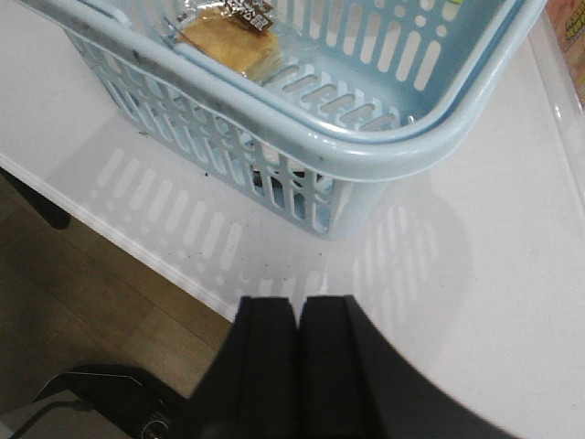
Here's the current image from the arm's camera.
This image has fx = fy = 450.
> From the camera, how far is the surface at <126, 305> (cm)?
roughly 120 cm
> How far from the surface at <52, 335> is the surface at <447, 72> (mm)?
roughly 1169 mm
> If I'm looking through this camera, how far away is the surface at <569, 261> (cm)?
roughly 38 cm
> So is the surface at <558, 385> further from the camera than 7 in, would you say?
yes
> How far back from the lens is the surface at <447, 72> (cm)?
roughly 37 cm
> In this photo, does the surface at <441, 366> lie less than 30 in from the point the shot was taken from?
yes
